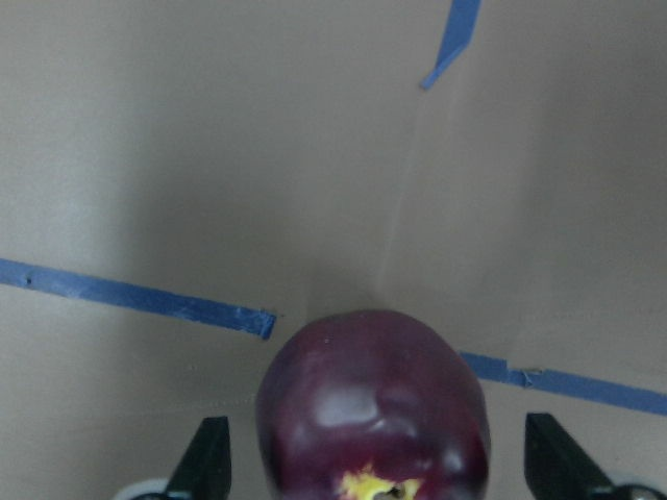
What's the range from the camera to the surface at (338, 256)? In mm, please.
approx. 185 mm
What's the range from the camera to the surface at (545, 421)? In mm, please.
approx. 136 mm
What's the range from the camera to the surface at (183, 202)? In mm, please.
approx. 180 mm
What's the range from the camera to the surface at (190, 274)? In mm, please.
approx. 186 mm
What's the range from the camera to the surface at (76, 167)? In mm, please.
approx. 177 mm
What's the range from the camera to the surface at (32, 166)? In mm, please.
approx. 176 mm
